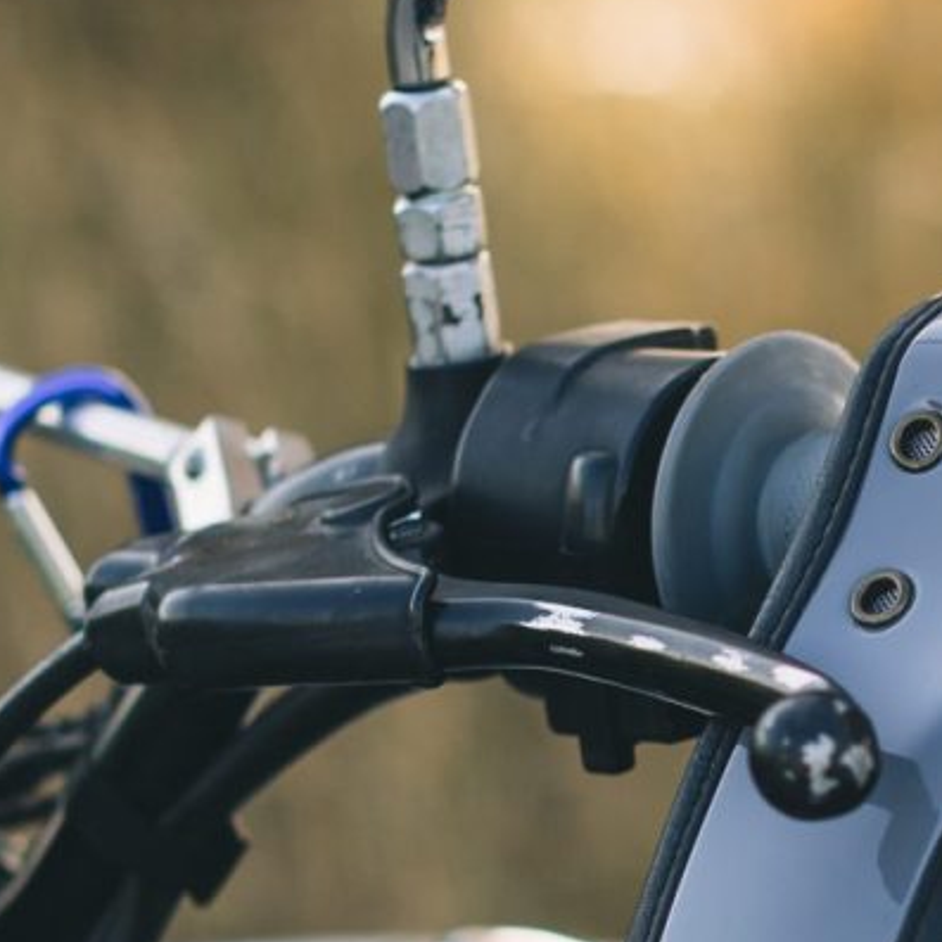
What's the camera depth reading for the black lever at column 444, row 627? Answer: 34.5 inches
Depth estimate for the spot at column 722, row 921, please. Answer: 34.2 inches
The black lever at column 444, row 627 is how far from the spot at column 722, row 921? Answer: 2.4 inches
Say the depth of the spot at column 546, row 475. Answer: 35.9 inches
